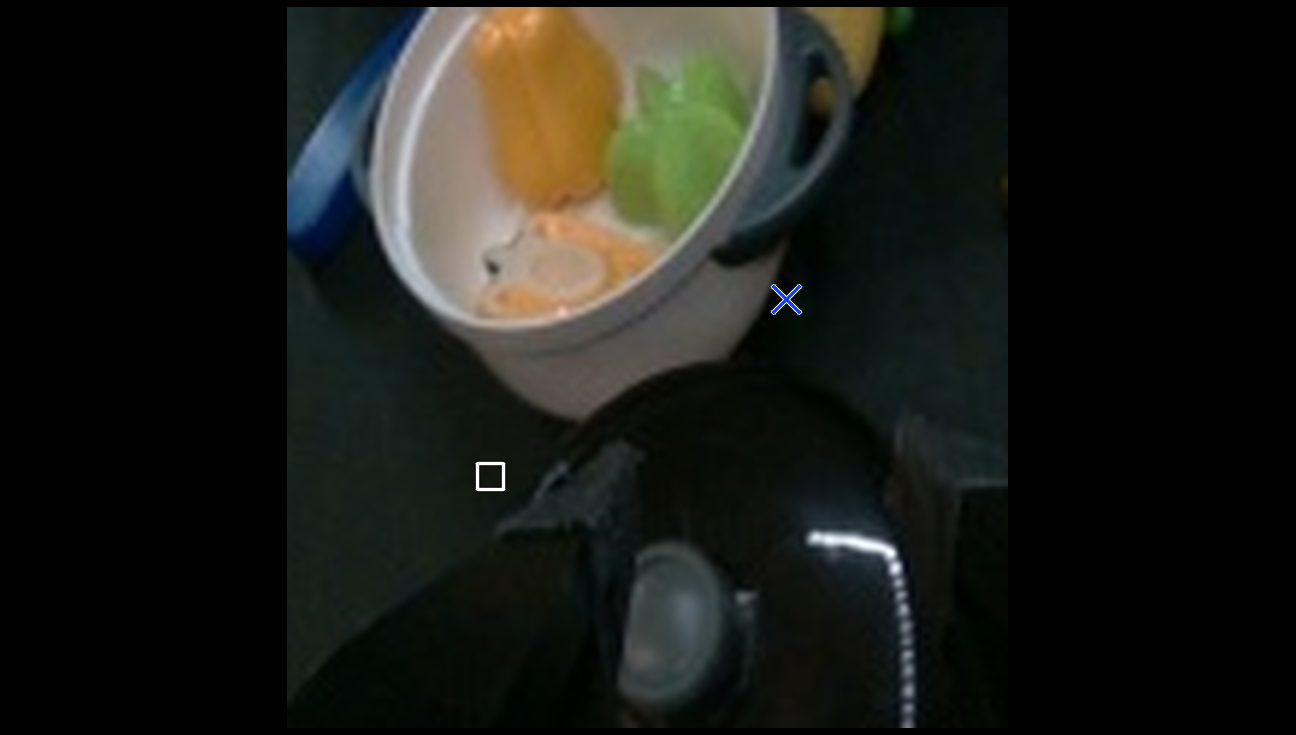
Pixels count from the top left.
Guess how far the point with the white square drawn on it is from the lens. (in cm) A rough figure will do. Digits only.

30

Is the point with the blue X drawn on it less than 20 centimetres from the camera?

no

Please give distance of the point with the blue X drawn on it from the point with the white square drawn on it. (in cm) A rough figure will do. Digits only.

10

